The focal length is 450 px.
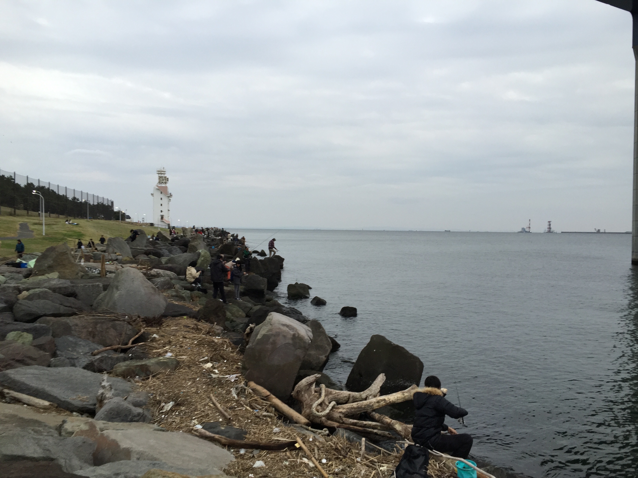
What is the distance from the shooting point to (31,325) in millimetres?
9617

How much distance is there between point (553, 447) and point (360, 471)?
20.3 ft

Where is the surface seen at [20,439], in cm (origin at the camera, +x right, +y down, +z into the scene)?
(-317, 213, 474)

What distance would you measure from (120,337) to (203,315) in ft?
12.0

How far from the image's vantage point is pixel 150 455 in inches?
216

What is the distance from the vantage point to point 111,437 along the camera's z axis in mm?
5539

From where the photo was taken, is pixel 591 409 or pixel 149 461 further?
pixel 591 409

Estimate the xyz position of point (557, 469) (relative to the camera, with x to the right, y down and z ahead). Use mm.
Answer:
(4966, 4811, 9297)

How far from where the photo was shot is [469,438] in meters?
6.76

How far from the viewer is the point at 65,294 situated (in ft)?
42.8

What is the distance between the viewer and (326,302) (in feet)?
101

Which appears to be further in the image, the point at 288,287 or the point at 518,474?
the point at 288,287

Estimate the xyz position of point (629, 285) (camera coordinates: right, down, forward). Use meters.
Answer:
(29.05, 4.37, 41.84)

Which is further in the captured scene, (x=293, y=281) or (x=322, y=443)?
(x=293, y=281)

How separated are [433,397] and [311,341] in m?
5.72

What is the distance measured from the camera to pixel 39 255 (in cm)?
2172

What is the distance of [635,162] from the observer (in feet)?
173

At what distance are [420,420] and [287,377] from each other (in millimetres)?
3770

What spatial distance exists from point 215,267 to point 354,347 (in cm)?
676

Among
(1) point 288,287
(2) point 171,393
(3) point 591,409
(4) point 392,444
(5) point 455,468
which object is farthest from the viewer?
(1) point 288,287

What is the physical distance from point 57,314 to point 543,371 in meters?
15.2

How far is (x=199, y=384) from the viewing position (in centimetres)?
873

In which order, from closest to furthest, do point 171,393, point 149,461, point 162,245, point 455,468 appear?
point 149,461, point 455,468, point 171,393, point 162,245
